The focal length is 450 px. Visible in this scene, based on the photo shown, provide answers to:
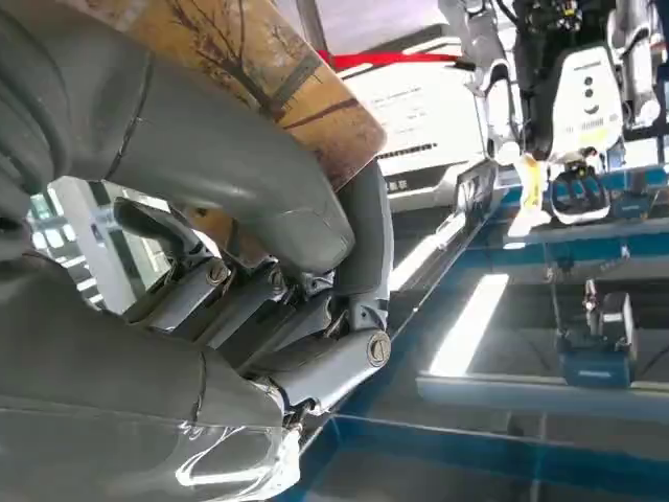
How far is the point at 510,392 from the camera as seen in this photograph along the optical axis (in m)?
2.254

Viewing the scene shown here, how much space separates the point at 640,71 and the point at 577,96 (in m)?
0.322

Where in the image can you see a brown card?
(255,68)

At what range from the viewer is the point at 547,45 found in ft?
5.462

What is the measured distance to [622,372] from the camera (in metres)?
1.854

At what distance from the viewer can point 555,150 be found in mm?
1674

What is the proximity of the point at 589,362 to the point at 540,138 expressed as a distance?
3.241 feet

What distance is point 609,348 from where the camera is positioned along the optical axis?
1907 millimetres

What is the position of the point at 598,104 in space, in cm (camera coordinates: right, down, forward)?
(95.9, -53.4, 160.5)

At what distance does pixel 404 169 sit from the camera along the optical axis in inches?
301.21

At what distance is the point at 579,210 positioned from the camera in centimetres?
181.8

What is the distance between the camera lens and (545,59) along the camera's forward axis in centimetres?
167.1

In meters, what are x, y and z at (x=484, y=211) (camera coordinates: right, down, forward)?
(1.853, -0.484, 5.525)

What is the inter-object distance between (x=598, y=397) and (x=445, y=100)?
227.68 inches
